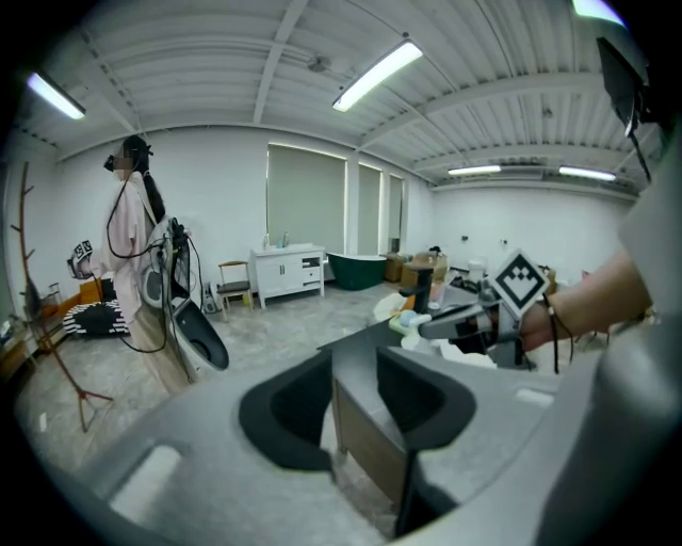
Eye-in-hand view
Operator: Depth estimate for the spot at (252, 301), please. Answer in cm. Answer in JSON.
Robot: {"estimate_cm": 193.6}
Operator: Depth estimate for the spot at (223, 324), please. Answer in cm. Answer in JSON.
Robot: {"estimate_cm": 154.5}
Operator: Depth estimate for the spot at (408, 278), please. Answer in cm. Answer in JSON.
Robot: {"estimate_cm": 287.9}
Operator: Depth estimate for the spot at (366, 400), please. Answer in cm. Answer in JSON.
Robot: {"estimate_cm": 25.4}
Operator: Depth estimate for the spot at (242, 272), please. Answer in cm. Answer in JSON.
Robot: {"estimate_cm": 190.4}
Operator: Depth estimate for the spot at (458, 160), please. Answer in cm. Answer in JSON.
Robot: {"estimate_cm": 254.3}
